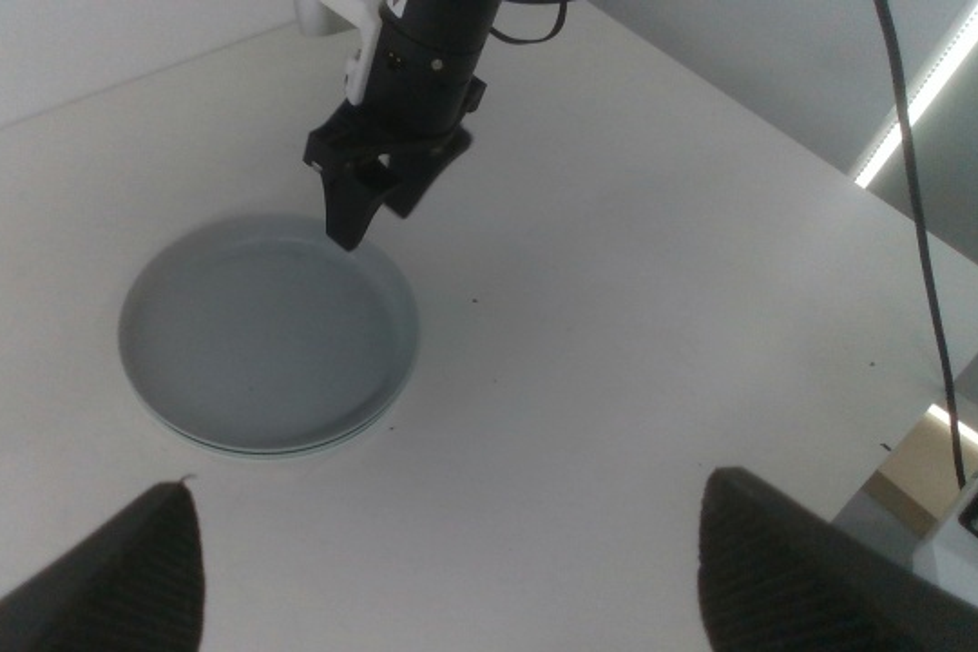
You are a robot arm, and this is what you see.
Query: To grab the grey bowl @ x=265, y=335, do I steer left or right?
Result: Left for the grey bowl @ x=265, y=335.
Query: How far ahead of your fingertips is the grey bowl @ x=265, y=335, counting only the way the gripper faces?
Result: About 0.401 m along the axis.
